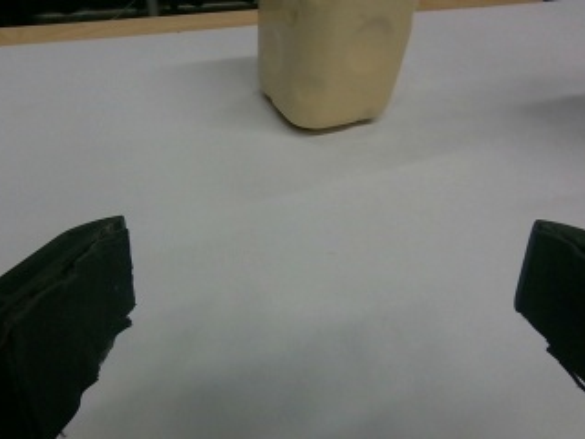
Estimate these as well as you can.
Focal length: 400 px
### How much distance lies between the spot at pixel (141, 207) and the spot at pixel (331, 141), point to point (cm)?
13.6 centimetres.

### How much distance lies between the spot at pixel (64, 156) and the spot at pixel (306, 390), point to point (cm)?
20.0 centimetres.

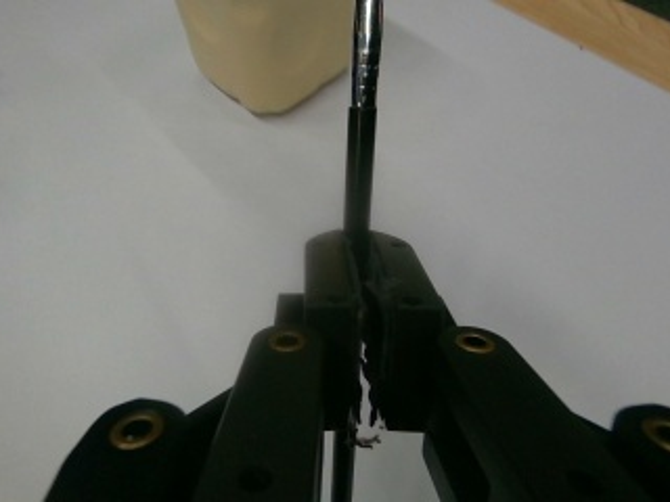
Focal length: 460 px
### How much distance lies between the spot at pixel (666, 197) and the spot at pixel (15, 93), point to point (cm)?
40.2 centimetres.

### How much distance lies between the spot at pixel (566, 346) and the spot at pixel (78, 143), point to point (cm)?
29.2 centimetres.

